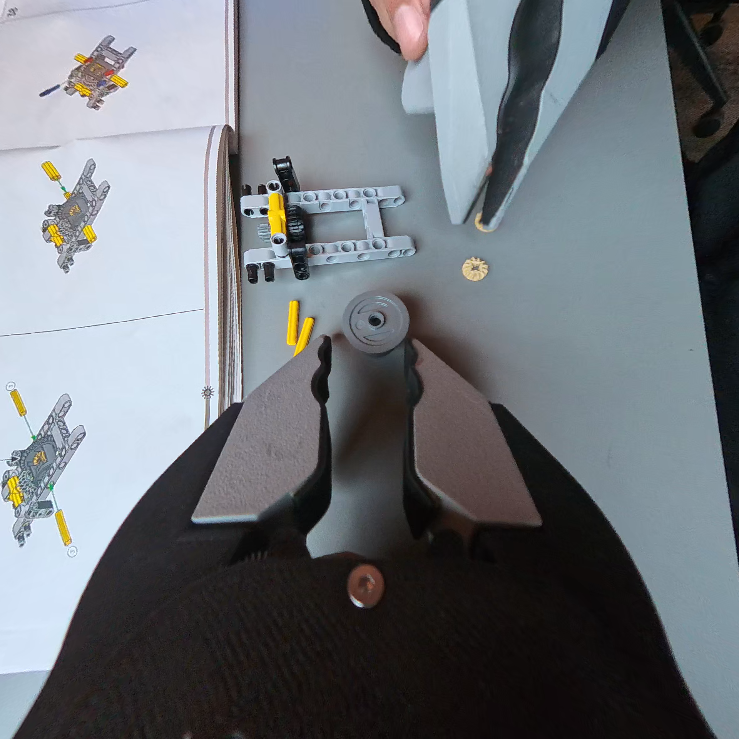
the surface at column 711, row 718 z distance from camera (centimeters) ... 11.5
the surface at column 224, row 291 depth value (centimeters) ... 16.1
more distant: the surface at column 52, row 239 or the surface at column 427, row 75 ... surface at column 52, row 239
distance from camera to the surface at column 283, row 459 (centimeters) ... 7.5
